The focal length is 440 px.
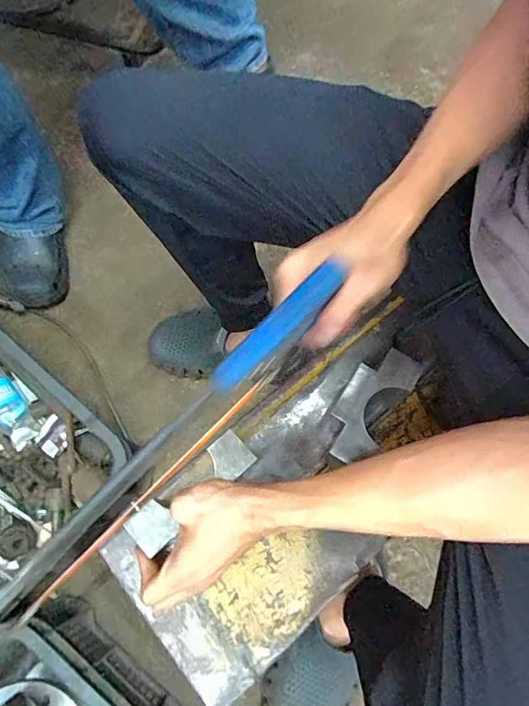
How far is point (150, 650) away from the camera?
0.67m

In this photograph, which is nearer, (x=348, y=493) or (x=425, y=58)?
(x=348, y=493)

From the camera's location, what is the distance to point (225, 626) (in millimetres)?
414

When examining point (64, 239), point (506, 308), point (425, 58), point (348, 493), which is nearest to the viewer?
point (348, 493)

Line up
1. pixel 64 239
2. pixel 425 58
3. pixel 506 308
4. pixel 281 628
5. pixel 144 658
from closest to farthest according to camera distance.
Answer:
pixel 506 308 → pixel 281 628 → pixel 144 658 → pixel 64 239 → pixel 425 58

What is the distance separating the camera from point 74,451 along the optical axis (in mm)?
721

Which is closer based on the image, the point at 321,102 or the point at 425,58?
the point at 321,102

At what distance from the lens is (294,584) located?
432mm

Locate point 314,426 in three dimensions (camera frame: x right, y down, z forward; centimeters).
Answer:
(5.5, 8.2, 48.5)

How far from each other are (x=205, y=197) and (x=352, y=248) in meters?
0.20

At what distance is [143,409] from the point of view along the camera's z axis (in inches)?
31.60

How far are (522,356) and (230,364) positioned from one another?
0.24 metres

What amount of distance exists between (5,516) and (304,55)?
3.931 feet

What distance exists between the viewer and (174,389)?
817 mm

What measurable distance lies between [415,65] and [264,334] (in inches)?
45.96

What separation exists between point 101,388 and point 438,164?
26.94 inches

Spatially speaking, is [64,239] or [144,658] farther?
[64,239]

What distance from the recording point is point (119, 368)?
83.0 cm

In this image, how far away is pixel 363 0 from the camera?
1.22 meters

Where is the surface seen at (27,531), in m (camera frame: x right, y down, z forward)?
(-0.385, 0.290, 0.698)

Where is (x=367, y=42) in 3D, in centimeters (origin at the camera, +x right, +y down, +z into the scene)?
(26.3, -79.2, 115.3)

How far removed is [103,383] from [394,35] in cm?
115.4

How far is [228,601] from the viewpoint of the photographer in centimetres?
42.3
